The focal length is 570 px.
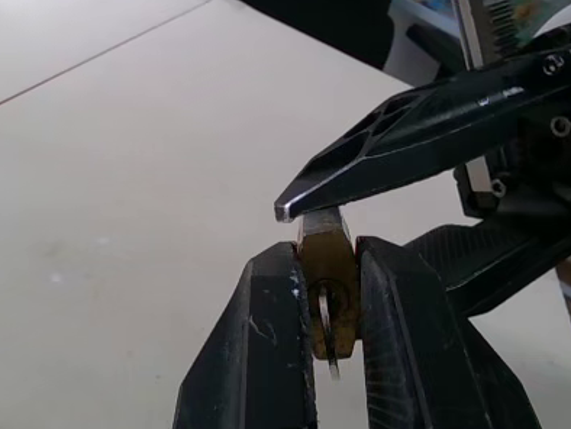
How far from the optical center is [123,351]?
0.224 m

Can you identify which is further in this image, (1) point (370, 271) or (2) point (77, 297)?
(2) point (77, 297)

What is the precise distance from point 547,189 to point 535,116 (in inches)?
0.83

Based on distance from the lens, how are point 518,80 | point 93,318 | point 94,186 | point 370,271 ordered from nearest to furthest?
point 370,271 → point 518,80 → point 93,318 → point 94,186

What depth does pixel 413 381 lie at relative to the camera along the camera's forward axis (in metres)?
0.064

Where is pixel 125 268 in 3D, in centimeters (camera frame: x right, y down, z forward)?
(-7.3, 2.5, 25.8)

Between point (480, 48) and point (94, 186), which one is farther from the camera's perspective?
point (94, 186)

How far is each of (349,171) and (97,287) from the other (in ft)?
0.558

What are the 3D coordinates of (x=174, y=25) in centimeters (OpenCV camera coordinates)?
(-9.7, -16.6, 49.8)

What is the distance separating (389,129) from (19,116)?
26.2cm

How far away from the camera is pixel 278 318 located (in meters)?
0.073

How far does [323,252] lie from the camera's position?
96 millimetres

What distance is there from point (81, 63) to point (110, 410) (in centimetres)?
26.5

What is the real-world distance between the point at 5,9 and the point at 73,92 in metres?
0.110

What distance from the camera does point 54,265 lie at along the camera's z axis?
0.798ft

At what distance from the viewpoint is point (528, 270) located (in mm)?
135

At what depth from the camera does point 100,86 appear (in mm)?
371

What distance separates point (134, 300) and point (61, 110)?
0.481 ft

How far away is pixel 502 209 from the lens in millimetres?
145

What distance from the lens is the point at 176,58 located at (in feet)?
1.468

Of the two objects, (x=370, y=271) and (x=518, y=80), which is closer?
(x=370, y=271)

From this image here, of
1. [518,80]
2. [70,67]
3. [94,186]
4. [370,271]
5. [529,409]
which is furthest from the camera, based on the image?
[70,67]

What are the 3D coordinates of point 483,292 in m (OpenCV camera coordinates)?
(0.044, 0.018, 0.129)
